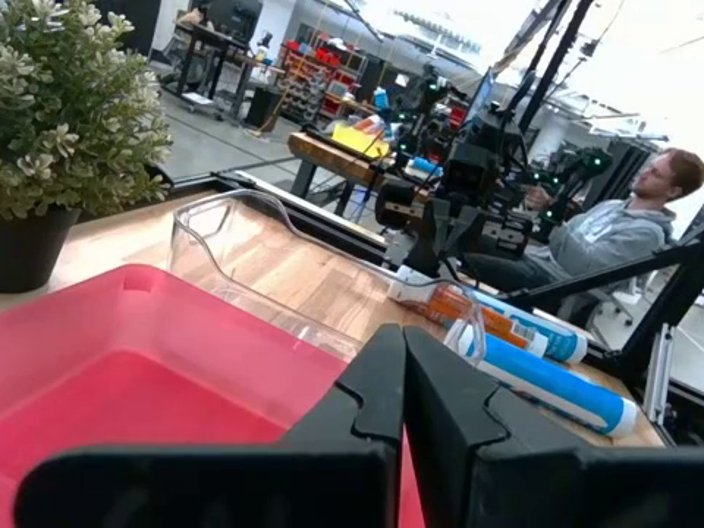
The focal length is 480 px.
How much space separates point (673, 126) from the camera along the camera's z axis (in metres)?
3.93

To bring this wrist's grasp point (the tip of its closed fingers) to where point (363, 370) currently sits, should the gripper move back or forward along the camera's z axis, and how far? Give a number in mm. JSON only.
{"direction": "back", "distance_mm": 29}

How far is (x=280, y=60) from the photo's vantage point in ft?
16.45

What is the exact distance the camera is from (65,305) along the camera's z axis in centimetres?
29.3

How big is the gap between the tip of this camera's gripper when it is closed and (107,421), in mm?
262

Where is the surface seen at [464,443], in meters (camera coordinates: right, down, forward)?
(0.014, 0.023, 0.060)

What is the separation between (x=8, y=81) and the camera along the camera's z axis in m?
0.27

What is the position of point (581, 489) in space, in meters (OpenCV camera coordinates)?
(0.017, 0.017, 0.035)

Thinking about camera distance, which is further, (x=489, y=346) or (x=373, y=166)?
(x=373, y=166)

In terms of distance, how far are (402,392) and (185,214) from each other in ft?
1.10

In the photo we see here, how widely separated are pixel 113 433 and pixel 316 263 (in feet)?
1.42

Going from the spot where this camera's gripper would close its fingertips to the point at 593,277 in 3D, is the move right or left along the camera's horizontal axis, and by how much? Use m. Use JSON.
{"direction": "right", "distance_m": 0.359}

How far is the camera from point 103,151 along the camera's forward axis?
32.3cm

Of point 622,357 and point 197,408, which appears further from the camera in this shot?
point 622,357

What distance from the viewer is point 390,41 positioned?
4.80m

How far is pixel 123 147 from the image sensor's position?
1.092 feet

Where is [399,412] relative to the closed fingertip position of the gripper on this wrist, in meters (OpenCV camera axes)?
(-0.007, 0.001, -0.042)

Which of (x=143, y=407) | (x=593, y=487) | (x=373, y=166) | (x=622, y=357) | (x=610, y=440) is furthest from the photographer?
(x=373, y=166)

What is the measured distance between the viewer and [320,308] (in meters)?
0.57

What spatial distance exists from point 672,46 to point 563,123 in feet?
3.27

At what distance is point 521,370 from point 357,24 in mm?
5000

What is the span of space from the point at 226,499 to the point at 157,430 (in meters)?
0.31

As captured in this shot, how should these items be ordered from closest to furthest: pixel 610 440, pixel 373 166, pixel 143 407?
pixel 143 407, pixel 610 440, pixel 373 166

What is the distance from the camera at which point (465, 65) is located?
183.82 inches

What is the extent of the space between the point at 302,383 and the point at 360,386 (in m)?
0.29

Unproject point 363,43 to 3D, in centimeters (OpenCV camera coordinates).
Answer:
(11.4, -226.0, 486.8)

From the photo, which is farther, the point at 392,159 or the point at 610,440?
the point at 392,159
